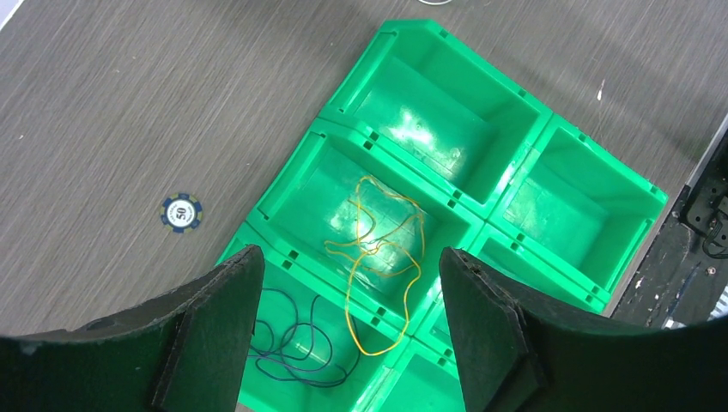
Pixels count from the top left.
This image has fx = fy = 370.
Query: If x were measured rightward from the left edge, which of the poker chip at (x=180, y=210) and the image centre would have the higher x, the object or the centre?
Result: the centre
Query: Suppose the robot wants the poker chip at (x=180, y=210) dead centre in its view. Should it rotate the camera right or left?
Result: left
